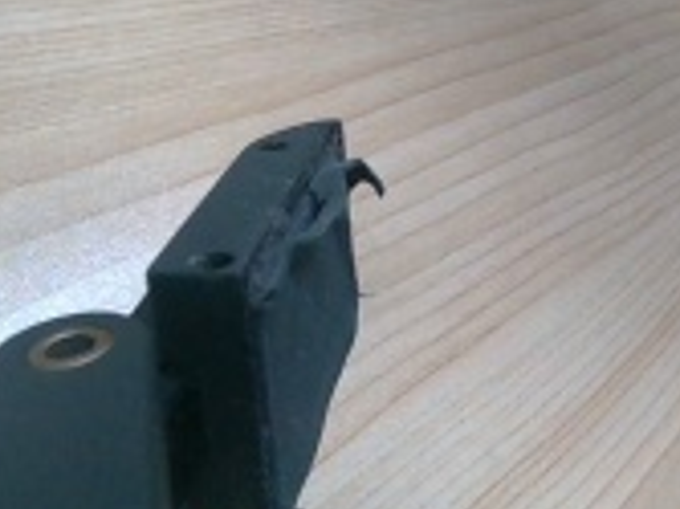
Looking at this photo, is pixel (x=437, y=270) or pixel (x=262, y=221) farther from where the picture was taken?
pixel (x=437, y=270)
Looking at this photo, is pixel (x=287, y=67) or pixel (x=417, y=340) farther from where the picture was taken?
pixel (x=287, y=67)
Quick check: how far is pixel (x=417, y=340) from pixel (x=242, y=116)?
0.066 metres
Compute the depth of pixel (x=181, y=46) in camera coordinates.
0.216 metres
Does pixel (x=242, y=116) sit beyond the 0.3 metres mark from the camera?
no
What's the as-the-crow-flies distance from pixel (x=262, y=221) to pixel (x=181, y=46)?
0.140 metres
